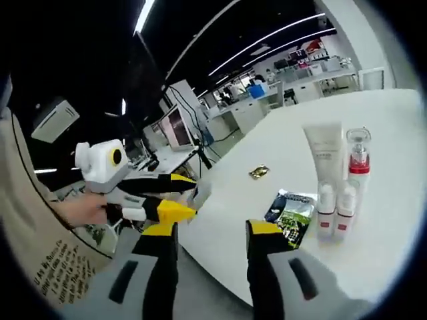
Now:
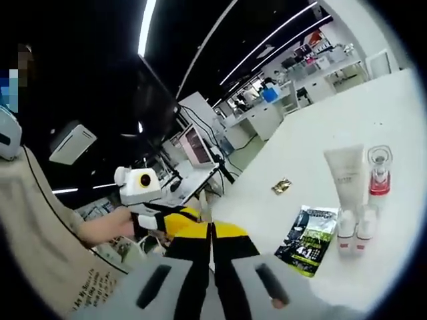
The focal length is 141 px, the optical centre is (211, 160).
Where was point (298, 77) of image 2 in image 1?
[288, 79]
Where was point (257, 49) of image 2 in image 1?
[253, 46]
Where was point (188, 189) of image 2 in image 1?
[165, 169]
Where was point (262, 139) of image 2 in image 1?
[243, 132]
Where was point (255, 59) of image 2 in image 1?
[248, 55]
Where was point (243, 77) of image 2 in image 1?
[233, 72]
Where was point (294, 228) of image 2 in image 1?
[271, 210]
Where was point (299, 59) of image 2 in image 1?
[292, 62]
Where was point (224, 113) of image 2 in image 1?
[208, 104]
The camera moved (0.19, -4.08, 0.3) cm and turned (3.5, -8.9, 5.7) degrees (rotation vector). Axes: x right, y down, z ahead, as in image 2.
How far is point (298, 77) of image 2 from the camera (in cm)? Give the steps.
Same point in image 1: (288, 79)
Lens distortion: too large to triangulate
Estimated depth ~ 298.6 cm
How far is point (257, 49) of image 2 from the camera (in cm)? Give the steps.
Same point in image 1: (253, 46)
Lens distortion: too large to triangulate
Estimated depth ~ 348.2 cm
